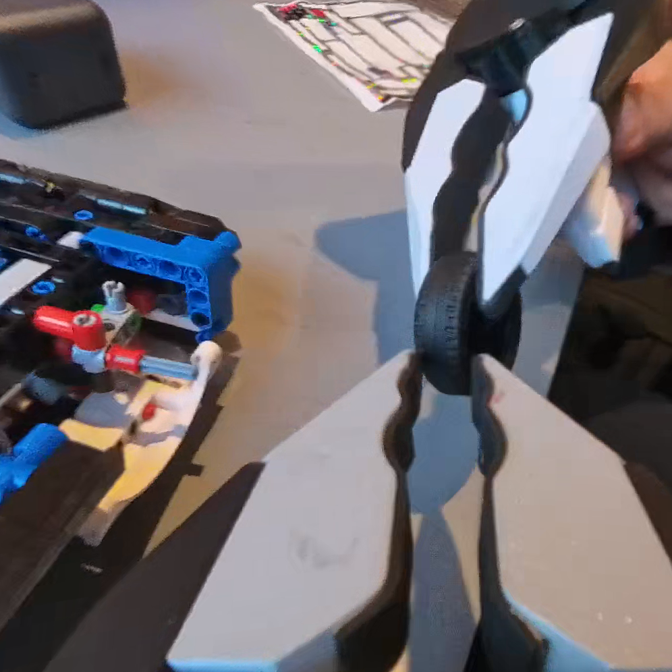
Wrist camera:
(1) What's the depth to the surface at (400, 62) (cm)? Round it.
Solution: 43 cm.
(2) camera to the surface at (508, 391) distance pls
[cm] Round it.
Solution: 11 cm.
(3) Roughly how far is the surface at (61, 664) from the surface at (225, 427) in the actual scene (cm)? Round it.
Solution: 14 cm.
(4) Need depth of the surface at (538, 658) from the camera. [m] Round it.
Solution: 0.06 m.
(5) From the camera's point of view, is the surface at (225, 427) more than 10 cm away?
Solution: Yes.
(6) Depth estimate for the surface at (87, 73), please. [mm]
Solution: 323 mm.
